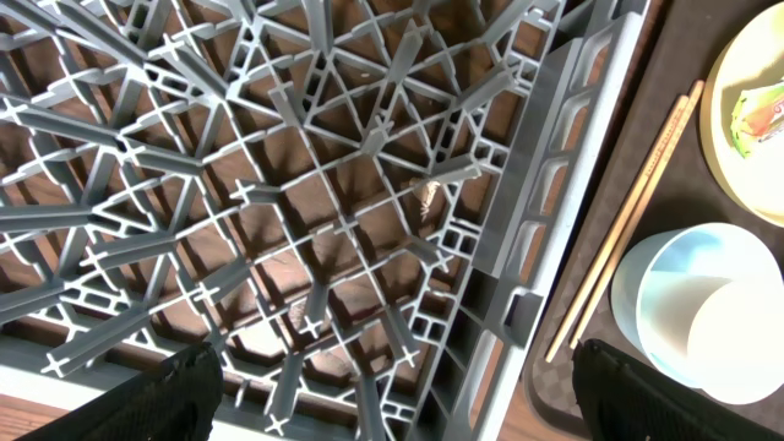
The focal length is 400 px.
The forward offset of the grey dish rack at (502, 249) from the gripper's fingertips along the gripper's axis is 15.3 cm.
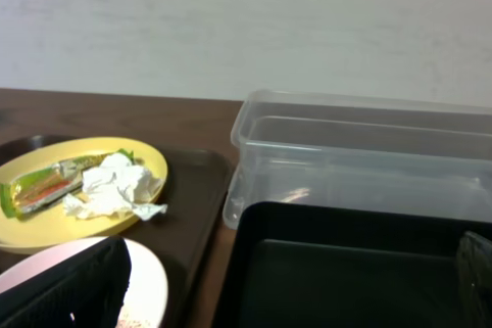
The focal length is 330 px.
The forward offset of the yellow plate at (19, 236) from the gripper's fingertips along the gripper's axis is 16.5 cm.
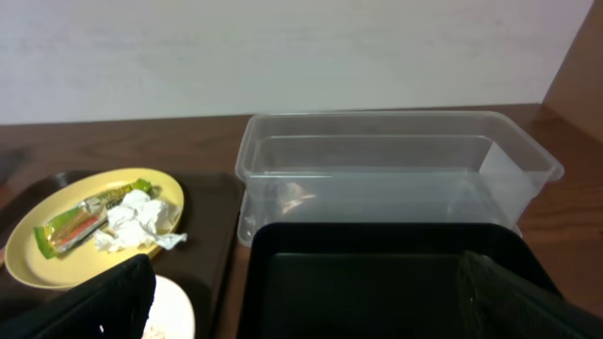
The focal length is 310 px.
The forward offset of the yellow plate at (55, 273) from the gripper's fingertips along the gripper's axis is 16.8 cm.
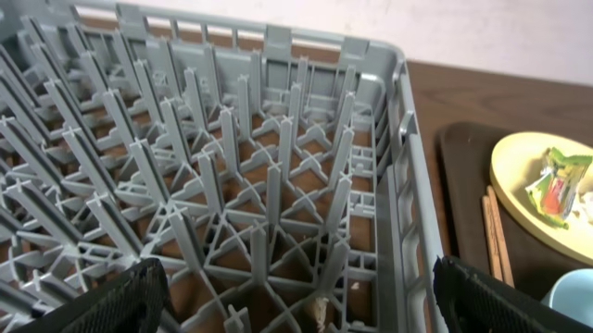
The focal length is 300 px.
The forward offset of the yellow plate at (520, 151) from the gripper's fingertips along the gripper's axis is 28.0 cm.
